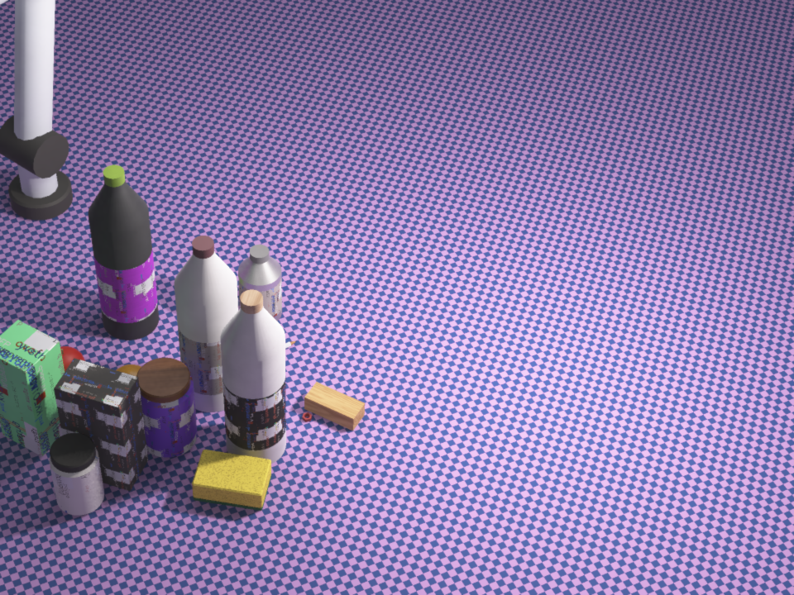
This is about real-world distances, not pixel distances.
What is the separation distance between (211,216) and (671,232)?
788 mm

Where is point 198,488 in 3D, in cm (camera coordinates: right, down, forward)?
(-28.0, 27.0, 209.8)

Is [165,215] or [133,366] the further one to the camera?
[165,215]

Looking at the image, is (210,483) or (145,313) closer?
(210,483)

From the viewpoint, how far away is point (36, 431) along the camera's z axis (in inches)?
83.46

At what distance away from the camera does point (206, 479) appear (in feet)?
6.890

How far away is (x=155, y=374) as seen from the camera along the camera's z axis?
2100 millimetres

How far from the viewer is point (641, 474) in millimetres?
2192

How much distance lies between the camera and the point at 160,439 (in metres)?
2.134

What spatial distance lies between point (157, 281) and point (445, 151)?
592mm

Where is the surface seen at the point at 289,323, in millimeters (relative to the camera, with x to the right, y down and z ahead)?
(-172, 41, 2368)

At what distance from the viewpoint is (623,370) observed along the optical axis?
2.333 meters

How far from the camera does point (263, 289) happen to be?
2300 millimetres

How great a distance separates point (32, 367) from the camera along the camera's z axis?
203.8 cm

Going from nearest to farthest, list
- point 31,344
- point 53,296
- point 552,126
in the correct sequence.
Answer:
point 31,344
point 53,296
point 552,126

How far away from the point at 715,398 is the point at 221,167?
37.18 inches

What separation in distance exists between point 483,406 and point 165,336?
1.676ft
